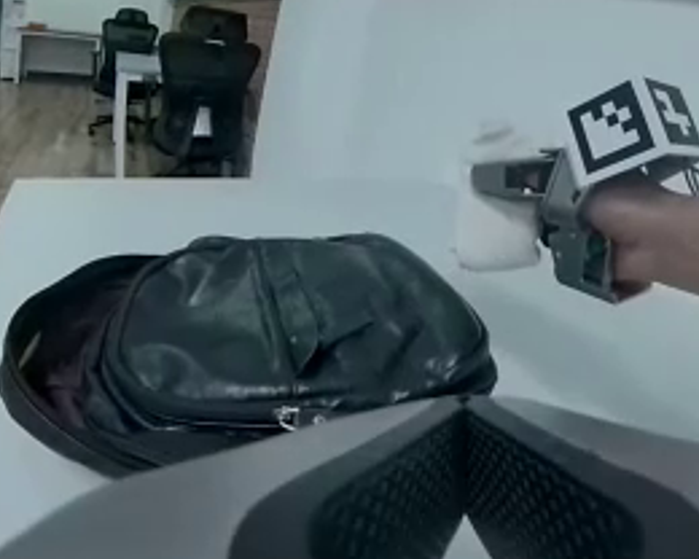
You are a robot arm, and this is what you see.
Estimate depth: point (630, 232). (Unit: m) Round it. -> 0.22 metres.
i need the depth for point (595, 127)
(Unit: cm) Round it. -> 22 centimetres.
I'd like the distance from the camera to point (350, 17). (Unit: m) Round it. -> That's 1.34 metres.
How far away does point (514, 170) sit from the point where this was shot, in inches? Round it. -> 12 inches.
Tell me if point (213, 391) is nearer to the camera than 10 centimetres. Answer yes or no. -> no
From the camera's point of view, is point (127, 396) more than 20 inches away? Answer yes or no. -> no
